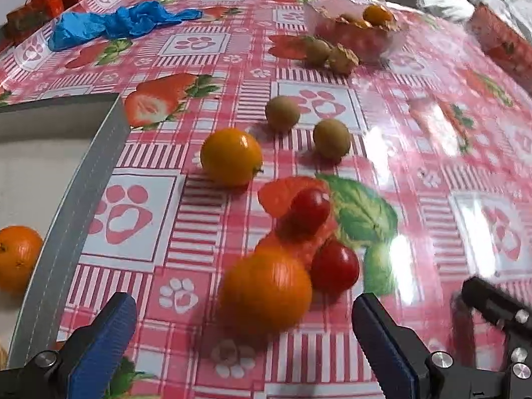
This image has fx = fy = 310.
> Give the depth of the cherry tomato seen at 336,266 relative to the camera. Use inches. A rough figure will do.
Somewhere near 5 in.
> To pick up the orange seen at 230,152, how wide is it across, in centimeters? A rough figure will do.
The orange seen at 230,152: about 3 cm.
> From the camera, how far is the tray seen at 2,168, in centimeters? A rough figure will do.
Somewhere near 20 cm.
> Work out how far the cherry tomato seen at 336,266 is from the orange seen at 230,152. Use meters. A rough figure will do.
It's about 0.08 m.
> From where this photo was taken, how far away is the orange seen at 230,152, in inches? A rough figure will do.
It's about 7 in away.
